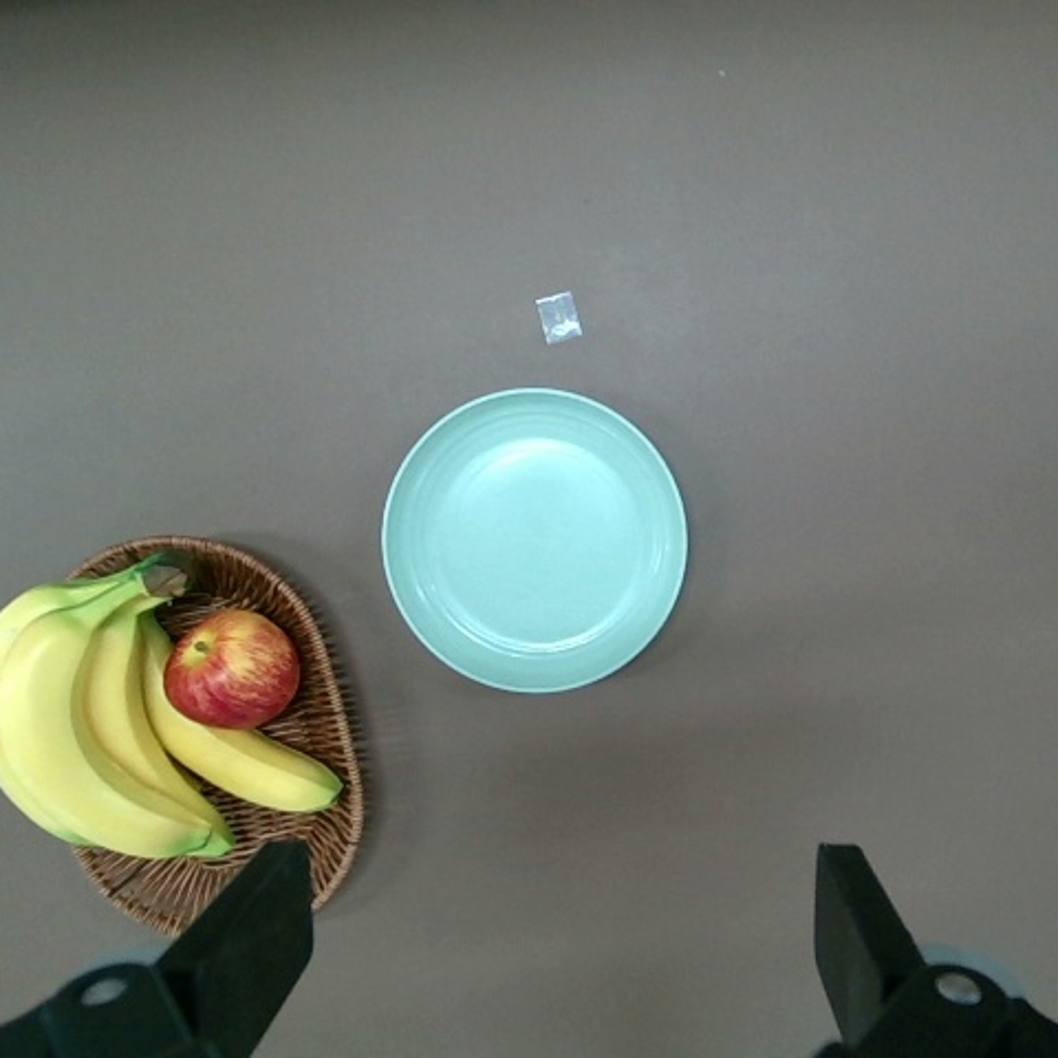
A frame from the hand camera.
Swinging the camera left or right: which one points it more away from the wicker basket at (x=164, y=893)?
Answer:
Right
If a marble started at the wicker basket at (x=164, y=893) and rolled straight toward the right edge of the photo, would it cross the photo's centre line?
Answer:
Yes
